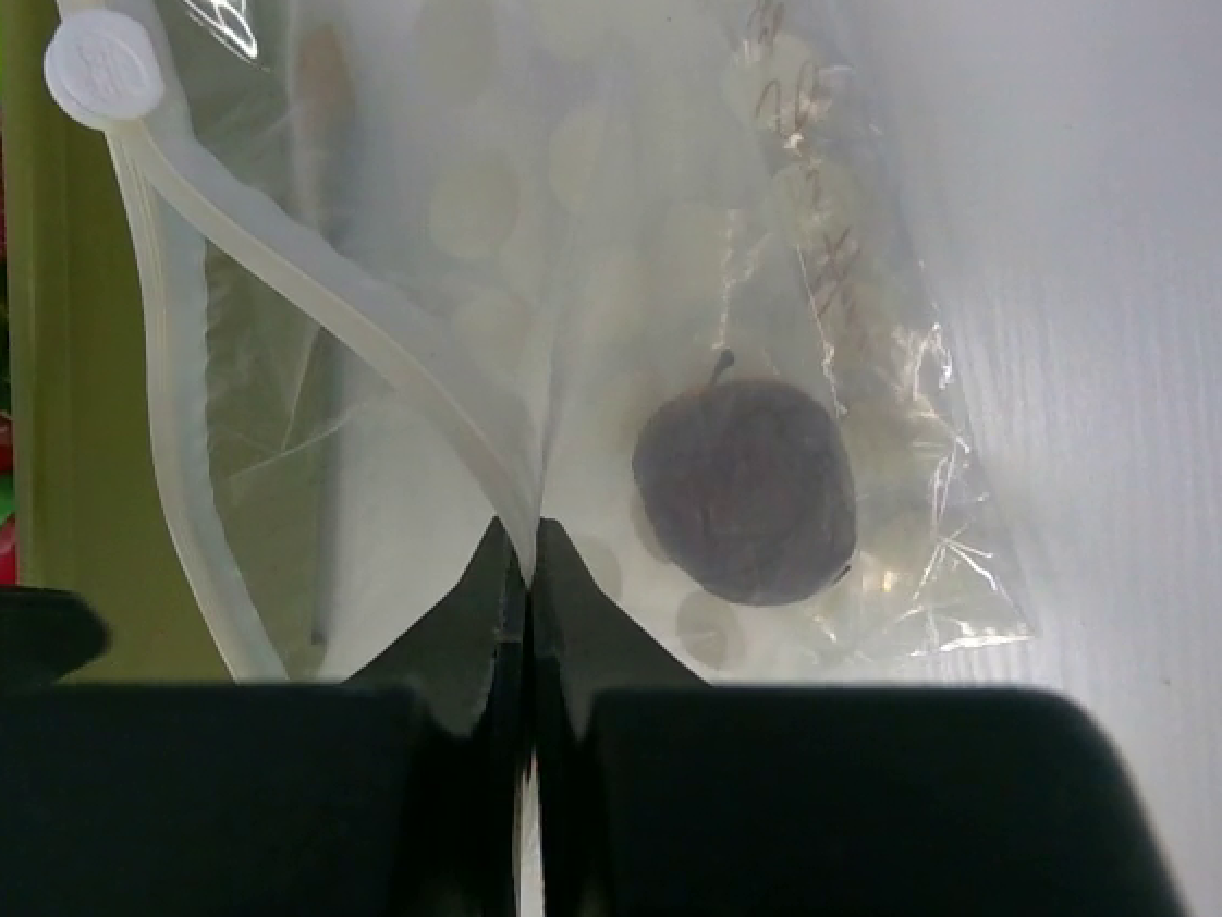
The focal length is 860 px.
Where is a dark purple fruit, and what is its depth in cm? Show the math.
Pixel: (739, 462)
Edge pixels: (715, 384), (781, 601)
Apparent span = sqrt((781 - 715)**2 + (601 - 384)**2) = 227 px
Actual span ~ 7.5 cm
Distance = focal length * actual span / apparent span = 860 * 7.5 / 227 = 28.4 cm
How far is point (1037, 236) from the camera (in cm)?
26.4
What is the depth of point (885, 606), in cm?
28.9
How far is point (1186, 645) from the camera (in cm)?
26.5
